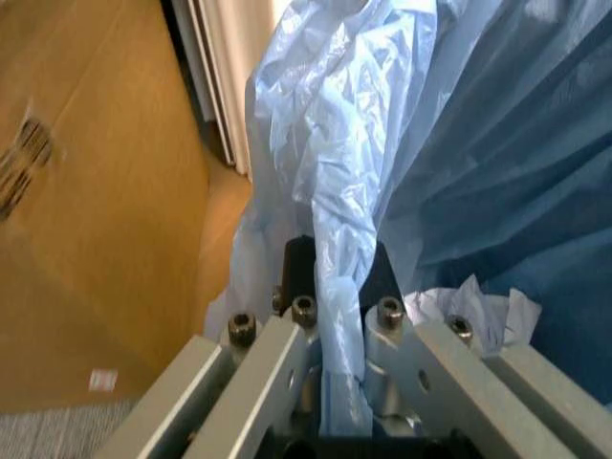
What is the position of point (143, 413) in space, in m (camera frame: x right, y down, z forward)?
(-0.035, 0.029, 0.066)

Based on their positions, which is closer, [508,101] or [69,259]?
[508,101]

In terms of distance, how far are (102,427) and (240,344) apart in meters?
0.477

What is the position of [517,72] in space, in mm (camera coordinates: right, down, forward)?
(113, -64, 166)

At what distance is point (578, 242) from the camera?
0.650ft

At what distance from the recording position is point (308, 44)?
125 millimetres

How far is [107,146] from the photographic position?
1.013ft

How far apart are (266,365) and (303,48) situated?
3.76 inches

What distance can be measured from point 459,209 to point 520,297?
6.7 cm

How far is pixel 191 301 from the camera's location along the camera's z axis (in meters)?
0.510

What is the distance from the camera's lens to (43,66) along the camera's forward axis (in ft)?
0.769

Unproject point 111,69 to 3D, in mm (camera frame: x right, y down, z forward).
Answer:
(-198, -124, 314)

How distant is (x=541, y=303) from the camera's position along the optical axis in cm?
22.4

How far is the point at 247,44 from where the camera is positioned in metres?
0.450

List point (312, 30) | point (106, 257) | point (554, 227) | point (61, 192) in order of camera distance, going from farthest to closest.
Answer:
1. point (106, 257)
2. point (61, 192)
3. point (554, 227)
4. point (312, 30)

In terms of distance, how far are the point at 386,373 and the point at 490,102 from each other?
0.149m

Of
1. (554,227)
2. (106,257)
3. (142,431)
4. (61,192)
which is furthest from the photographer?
(106,257)

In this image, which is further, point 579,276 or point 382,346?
point 579,276

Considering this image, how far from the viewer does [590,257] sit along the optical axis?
0.639 ft

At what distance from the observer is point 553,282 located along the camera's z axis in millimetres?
214

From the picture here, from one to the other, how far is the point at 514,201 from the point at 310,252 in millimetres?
167
